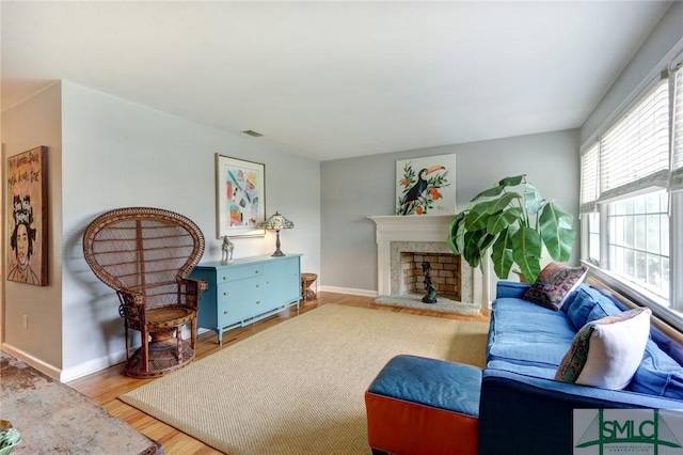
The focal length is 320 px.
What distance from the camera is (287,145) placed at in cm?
466

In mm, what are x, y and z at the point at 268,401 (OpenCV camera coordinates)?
(-506, 1200, 2195)

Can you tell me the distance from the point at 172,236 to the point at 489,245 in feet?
11.6

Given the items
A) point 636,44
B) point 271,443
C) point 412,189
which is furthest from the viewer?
point 412,189

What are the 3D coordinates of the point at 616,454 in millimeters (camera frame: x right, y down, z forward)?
(958, 791, 1106)

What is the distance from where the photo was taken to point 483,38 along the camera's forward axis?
6.55ft

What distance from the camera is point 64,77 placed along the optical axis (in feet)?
8.05

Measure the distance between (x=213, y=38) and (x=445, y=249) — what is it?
13.2ft

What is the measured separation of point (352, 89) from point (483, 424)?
8.19 feet

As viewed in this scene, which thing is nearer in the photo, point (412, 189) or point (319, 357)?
point (319, 357)

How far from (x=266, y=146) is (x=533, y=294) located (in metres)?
3.79

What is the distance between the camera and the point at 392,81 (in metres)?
2.58

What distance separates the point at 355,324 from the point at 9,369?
122 inches

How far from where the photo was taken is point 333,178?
5.72 metres

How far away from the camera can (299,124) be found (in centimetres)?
367

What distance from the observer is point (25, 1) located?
5.36 feet

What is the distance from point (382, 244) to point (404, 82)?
301 cm

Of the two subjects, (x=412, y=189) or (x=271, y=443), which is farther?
(x=412, y=189)

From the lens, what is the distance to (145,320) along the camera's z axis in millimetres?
2512

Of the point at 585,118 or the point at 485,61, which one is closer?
the point at 485,61

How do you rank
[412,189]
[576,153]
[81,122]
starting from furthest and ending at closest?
[412,189], [576,153], [81,122]

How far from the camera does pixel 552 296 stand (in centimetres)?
283

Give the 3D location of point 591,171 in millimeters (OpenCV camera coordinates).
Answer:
(2803, -628, 3555)
